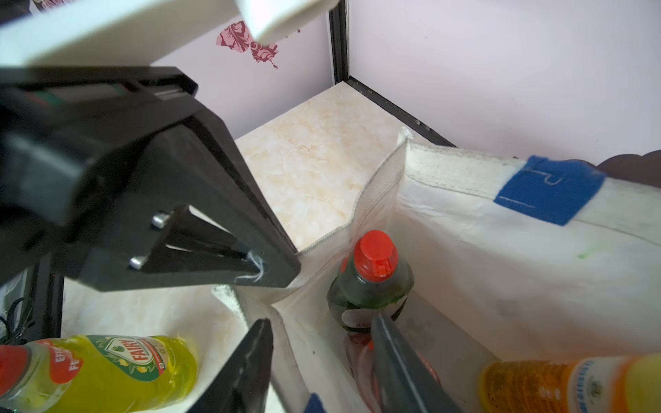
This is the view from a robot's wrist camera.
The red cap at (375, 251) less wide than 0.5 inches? Nope.
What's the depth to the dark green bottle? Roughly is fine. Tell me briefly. In camera coordinates, the dark green bottle has a depth of 6 inches.
